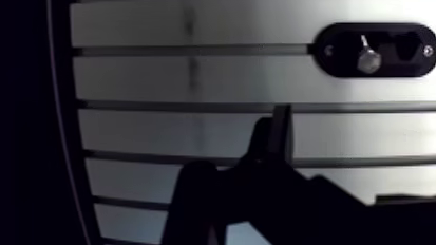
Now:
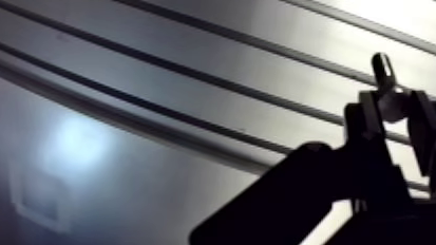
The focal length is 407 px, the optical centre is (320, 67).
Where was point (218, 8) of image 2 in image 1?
[386, 141]
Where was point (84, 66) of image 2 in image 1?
[248, 241]
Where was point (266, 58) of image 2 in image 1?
out of view
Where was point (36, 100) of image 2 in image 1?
out of view
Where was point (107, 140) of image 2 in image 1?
out of view
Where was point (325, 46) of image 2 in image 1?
out of view
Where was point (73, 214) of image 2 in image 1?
out of view
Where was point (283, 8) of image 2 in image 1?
out of view
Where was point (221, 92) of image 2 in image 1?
hidden
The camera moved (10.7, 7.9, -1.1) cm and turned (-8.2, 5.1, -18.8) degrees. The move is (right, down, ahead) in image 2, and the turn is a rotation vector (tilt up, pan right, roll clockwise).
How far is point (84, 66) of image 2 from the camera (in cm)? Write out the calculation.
Same point in image 1: (248, 241)
Lens distortion: too large to triangulate
Depth by eye: about 37.6 cm
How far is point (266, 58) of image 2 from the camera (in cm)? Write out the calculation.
Same point in image 1: out of view, so can't triangulate
Depth by eye: about 38.5 cm
